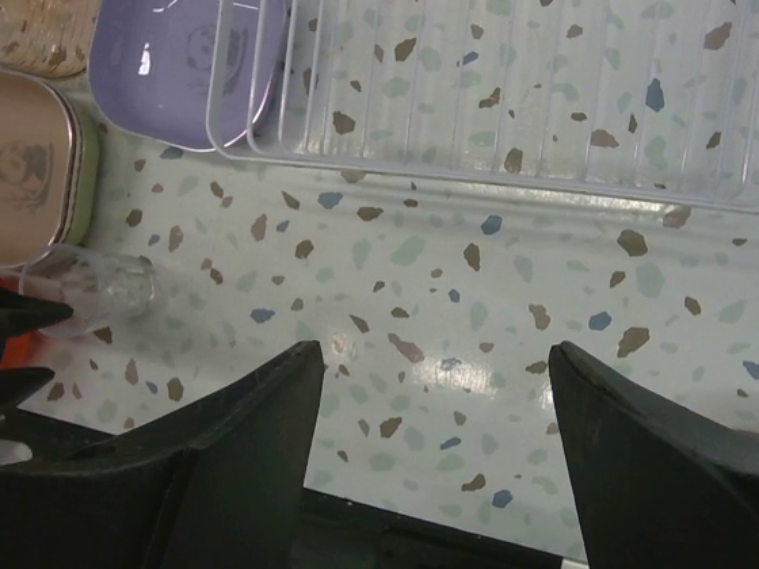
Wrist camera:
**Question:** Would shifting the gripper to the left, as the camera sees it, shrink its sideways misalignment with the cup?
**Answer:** yes

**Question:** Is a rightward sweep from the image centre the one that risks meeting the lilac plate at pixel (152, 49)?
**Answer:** no

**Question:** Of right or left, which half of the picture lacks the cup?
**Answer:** right

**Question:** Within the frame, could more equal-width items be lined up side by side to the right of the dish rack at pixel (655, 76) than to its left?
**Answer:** no

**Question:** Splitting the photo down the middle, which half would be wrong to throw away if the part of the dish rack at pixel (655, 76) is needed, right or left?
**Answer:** right

